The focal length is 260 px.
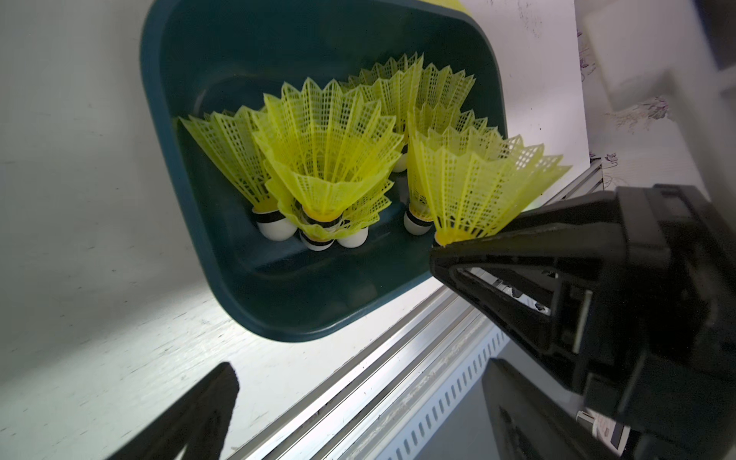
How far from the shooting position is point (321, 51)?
17.4 cm

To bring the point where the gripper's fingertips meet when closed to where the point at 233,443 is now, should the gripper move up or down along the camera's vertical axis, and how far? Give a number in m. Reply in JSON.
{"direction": "down", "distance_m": 0.085}

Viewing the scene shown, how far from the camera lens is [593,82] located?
523mm

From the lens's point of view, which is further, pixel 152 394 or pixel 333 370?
pixel 333 370

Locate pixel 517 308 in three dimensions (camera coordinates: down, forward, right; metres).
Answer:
(0.037, 0.125, 0.075)

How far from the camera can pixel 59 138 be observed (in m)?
0.124

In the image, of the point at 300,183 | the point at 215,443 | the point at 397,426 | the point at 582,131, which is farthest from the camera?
the point at 582,131

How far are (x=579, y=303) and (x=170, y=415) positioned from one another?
141mm

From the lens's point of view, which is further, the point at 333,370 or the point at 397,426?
the point at 397,426

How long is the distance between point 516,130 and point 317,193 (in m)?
0.353

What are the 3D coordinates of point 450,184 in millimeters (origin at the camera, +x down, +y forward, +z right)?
(-21, 138, 47)

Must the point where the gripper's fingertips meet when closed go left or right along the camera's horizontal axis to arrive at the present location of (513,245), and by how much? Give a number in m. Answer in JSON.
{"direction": "right", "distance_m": 0.063}

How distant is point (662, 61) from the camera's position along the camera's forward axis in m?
0.448

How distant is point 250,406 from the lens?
17.6 cm

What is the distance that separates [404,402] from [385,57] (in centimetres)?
29.4

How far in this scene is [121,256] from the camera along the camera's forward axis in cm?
13.7

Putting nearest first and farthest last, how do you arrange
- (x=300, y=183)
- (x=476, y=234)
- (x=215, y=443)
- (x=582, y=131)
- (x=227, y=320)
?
(x=215, y=443)
(x=300, y=183)
(x=476, y=234)
(x=227, y=320)
(x=582, y=131)

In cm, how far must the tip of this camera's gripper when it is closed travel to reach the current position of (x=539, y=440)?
5.4

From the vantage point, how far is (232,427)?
17.0cm

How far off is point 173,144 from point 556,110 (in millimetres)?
534

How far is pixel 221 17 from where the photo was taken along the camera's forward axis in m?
0.121

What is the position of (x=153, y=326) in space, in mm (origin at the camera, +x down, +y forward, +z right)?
(53, 146, -119)

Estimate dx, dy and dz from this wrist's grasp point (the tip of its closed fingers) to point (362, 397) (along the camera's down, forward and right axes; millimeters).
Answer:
(90, 132, -2)

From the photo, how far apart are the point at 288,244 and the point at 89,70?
0.432 ft

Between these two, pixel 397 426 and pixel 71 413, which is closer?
pixel 71 413

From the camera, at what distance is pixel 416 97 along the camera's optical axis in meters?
0.196

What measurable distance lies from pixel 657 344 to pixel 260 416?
21.2 cm
